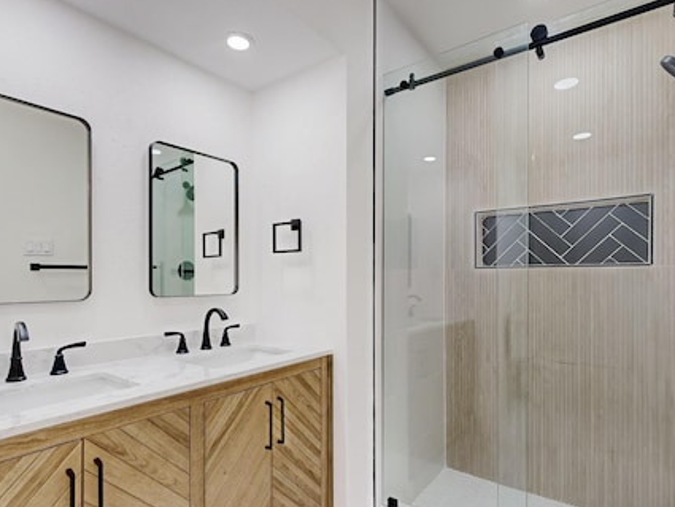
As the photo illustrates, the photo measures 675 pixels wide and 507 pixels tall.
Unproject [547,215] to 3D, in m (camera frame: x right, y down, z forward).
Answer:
(1.14, -0.20, 2.14)

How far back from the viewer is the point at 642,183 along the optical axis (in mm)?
1916

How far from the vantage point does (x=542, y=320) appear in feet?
6.83

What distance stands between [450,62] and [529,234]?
0.98 meters

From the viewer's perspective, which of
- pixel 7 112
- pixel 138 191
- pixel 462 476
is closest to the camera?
pixel 7 112

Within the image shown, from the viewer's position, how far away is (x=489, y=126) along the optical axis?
2142 mm

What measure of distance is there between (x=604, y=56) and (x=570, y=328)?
1354 millimetres

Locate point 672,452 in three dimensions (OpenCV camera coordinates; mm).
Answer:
(1591, 946, 1784)

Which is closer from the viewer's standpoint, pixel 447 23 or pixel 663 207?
pixel 663 207

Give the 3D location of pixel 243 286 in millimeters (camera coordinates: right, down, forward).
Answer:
(-519, 196, 2242)

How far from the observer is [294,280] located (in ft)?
6.80

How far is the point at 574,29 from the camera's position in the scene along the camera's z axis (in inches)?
67.9

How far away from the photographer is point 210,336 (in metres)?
2.02

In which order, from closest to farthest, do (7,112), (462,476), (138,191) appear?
(7,112), (138,191), (462,476)

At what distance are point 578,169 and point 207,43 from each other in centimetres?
192

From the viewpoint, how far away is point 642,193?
1.92 metres

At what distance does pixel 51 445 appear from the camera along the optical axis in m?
1.01

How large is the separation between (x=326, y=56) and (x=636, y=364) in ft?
6.97

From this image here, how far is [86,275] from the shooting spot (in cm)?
163

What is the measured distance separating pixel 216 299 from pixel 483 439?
1.65 m

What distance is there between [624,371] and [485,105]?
1529 mm

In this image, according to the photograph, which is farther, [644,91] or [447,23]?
[447,23]
